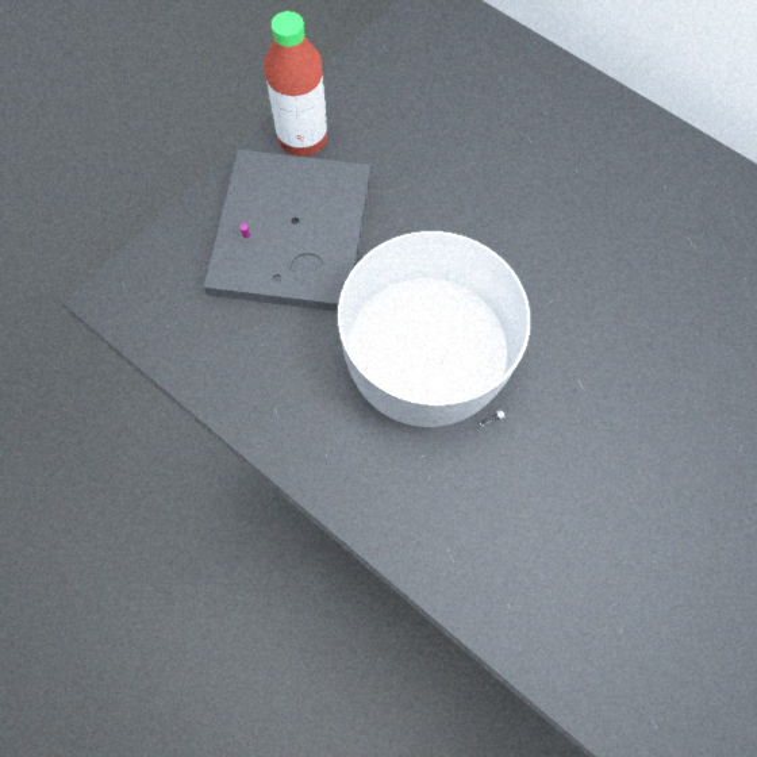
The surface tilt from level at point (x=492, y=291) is 85 deg.
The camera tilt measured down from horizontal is 69 deg.
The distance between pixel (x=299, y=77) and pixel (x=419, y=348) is 11.5 inches.
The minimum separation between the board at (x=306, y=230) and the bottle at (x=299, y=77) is 0.6 inches.
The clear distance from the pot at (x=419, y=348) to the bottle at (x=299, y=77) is 7.3 inches.
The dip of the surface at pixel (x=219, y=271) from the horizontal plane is 0 deg.
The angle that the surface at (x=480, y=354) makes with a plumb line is 90 deg.
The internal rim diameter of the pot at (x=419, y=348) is 6.6 inches.
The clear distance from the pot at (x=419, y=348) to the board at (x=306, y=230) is 0.3 inches.
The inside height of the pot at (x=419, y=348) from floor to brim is 3.1 inches.
